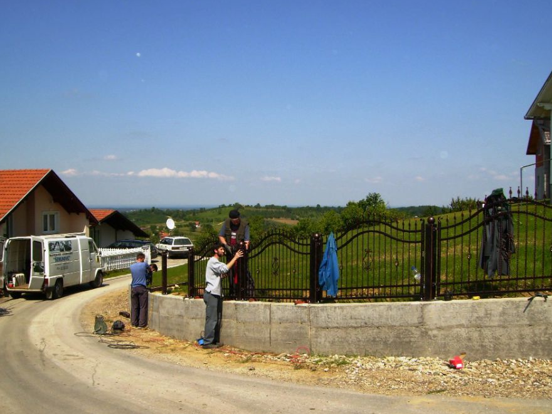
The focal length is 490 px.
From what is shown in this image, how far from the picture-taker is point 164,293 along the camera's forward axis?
11572 millimetres

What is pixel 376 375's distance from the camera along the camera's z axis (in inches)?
296

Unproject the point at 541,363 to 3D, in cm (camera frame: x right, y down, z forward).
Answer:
(424, 251, 779)

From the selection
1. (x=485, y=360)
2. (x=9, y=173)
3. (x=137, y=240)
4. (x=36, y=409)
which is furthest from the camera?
(x=137, y=240)

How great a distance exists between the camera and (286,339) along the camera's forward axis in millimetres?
8893

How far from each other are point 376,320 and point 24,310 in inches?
488

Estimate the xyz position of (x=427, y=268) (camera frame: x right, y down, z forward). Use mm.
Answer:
(2638, 1067, 8483)

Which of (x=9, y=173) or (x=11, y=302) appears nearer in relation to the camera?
(x=11, y=302)

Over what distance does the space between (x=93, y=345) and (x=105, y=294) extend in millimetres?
8949

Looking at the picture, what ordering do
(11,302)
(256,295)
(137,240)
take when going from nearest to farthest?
(256,295)
(11,302)
(137,240)

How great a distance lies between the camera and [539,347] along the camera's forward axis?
792 centimetres

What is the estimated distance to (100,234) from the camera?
38.6 metres

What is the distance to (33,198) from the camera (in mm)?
24740

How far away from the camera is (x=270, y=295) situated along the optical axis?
967 cm

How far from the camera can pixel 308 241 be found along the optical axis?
9.46 m

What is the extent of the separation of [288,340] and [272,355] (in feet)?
1.38

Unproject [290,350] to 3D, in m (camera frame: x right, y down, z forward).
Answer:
(0.27, 2.62, 8.84)

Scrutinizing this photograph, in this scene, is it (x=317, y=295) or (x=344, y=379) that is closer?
(x=344, y=379)

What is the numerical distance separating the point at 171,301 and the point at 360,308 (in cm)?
455

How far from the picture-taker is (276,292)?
31.7ft

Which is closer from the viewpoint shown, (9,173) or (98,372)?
(98,372)

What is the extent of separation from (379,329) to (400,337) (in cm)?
36

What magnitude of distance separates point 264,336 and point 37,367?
4.13m
